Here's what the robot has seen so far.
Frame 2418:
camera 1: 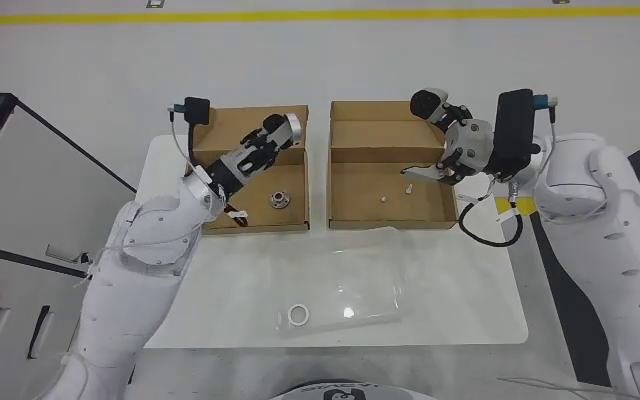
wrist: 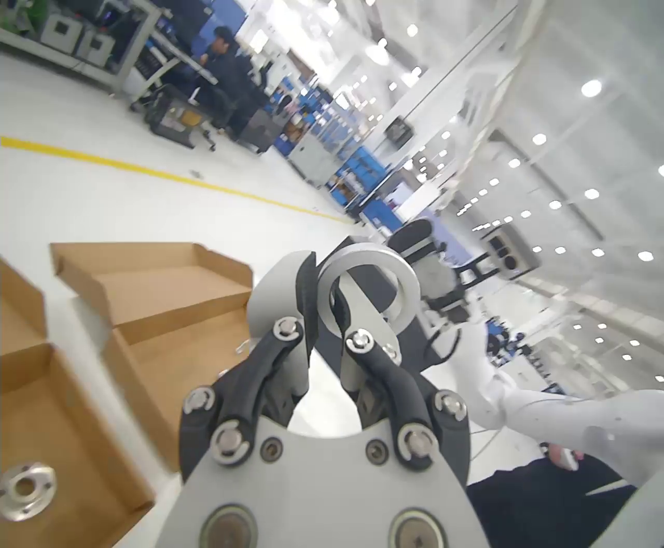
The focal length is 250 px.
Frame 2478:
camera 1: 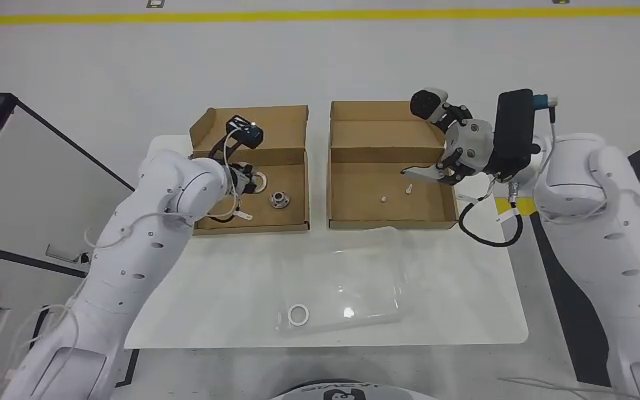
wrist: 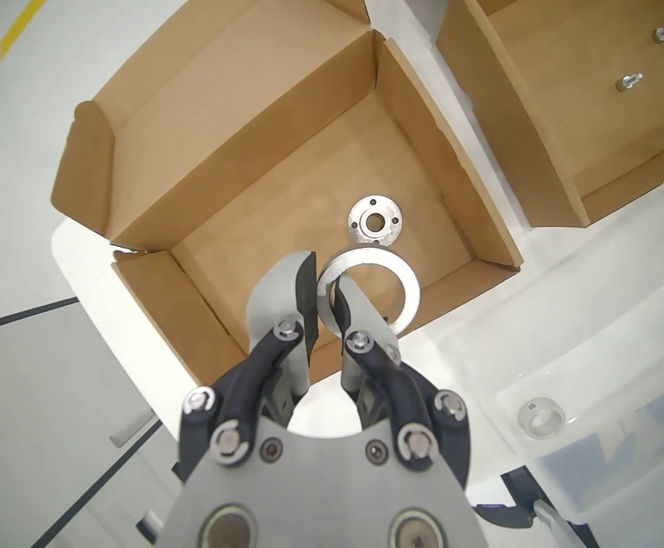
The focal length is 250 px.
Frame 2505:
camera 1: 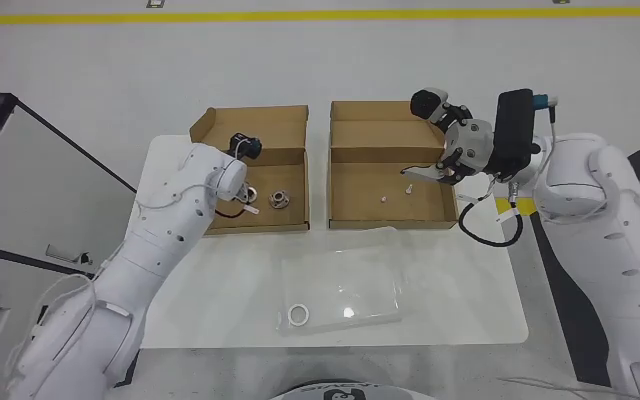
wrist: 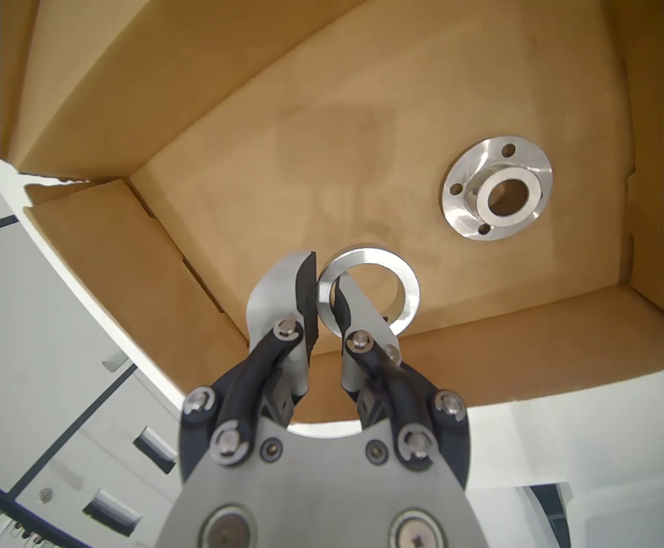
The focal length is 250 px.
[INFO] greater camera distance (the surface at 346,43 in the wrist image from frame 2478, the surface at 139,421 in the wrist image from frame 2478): the surface at 139,421 in the wrist image from frame 2478
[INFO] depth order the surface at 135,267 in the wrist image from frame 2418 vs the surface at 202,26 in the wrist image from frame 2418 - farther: the surface at 202,26 in the wrist image from frame 2418
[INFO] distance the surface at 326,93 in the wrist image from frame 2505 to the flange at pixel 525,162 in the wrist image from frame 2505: 11.0 cm
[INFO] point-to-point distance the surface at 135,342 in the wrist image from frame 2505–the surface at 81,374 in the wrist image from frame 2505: 45.6 cm
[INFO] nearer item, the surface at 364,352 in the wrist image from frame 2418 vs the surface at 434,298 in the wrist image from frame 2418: the surface at 364,352 in the wrist image from frame 2418
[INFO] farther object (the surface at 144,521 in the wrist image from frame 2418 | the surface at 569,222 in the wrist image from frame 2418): the surface at 569,222 in the wrist image from frame 2418
